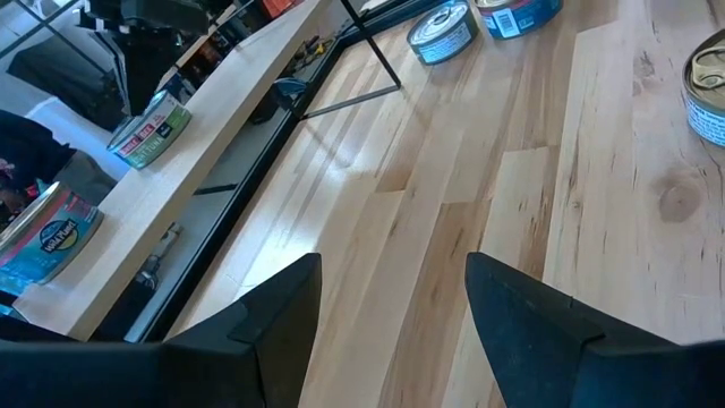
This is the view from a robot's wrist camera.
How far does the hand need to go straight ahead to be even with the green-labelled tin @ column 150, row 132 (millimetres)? 260 mm in the pointing direction.
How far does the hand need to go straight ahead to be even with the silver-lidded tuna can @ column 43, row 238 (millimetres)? 171 mm in the pointing direction.
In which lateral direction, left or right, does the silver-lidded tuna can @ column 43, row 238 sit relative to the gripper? It's left for the silver-lidded tuna can @ column 43, row 238.
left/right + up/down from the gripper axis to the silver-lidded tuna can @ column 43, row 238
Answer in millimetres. Shift 272 mm to the left and 69 mm down.
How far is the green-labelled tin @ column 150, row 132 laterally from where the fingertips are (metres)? Probably 0.220 m to the left.
